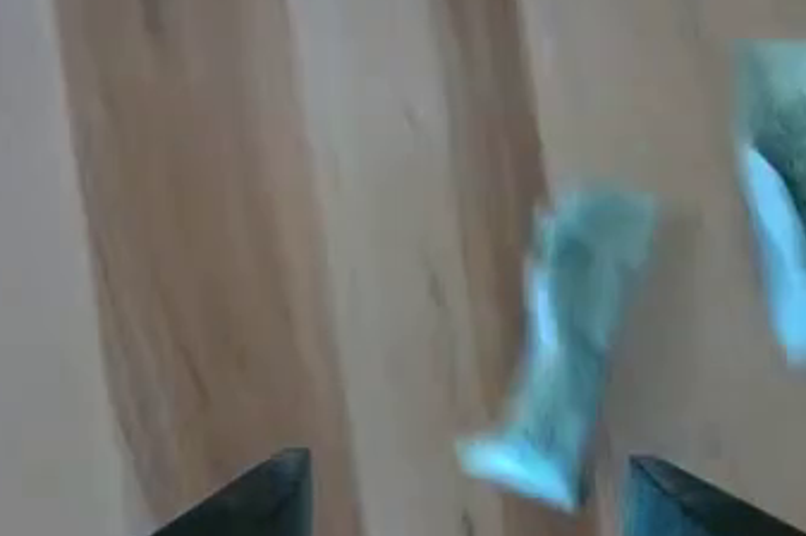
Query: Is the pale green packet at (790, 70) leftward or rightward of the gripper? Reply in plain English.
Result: Easy: right.
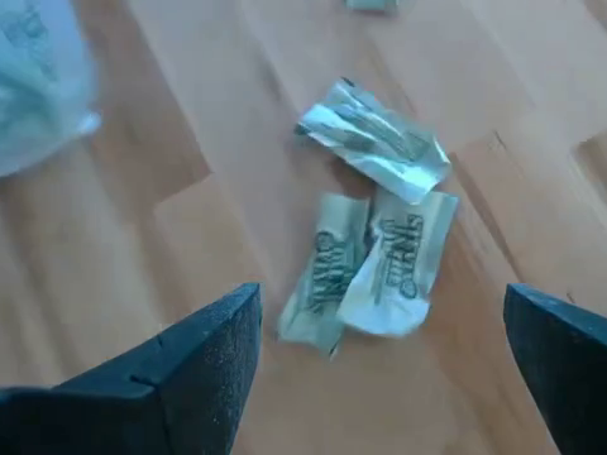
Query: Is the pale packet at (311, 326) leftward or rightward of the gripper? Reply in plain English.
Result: Easy: left.
